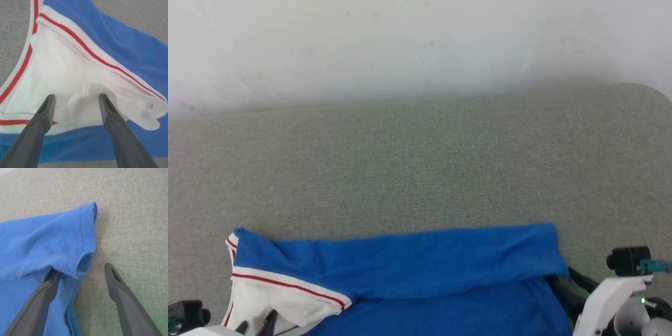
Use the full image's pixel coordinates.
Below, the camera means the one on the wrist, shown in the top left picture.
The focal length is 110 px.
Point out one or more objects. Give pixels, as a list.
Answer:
- rumpled white sleeve (63, 76)

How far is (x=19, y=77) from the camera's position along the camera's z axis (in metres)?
0.109

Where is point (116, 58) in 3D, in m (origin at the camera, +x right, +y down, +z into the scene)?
(0.039, -0.031, 0.139)

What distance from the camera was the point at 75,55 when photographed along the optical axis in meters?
0.117

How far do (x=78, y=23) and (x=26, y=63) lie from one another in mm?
67

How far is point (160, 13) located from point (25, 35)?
255mm

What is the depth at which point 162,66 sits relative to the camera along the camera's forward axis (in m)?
0.178

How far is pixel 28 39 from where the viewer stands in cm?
11.7

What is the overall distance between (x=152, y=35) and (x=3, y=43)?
0.712 feet

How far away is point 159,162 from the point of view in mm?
180

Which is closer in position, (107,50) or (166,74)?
(107,50)

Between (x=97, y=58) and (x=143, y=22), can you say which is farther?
(x=143, y=22)

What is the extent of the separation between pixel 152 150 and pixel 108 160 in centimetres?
7.6

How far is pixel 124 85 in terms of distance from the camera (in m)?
0.129

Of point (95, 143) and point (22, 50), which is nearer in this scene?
point (22, 50)

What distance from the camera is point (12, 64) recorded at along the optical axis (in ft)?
0.360

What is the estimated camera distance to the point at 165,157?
187 mm

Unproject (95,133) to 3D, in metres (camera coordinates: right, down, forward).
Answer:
(0.013, 0.056, 0.132)
